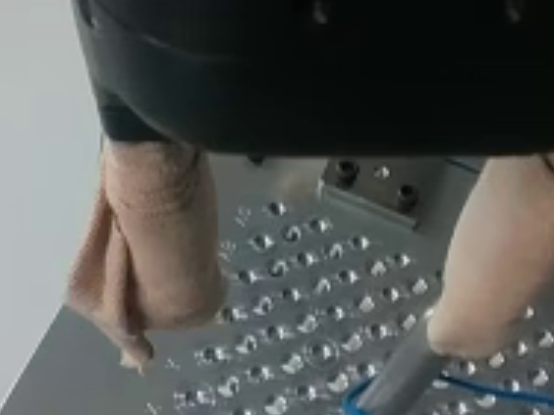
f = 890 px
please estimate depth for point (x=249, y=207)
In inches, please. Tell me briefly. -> Point (x=249, y=207) is at a depth of 16 in.
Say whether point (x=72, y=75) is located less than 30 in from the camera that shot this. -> yes
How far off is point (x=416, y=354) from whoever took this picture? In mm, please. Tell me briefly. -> The camera sees point (x=416, y=354) at a depth of 201 mm.
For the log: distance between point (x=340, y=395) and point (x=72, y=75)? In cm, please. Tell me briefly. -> Point (x=340, y=395) and point (x=72, y=75) are 20 cm apart.
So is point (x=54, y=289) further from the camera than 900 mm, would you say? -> no
